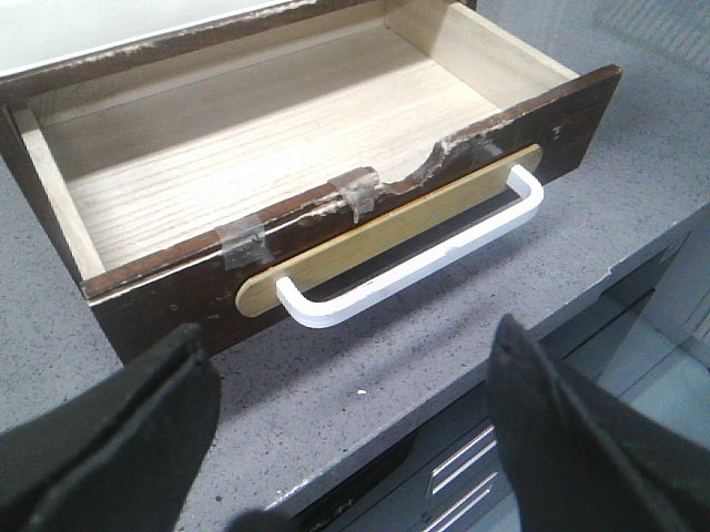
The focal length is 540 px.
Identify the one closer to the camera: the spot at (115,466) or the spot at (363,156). The spot at (115,466)
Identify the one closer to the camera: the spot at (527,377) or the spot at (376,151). The spot at (527,377)
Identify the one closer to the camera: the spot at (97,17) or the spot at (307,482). The spot at (97,17)
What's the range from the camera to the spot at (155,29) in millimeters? Roughly 307 millimetres
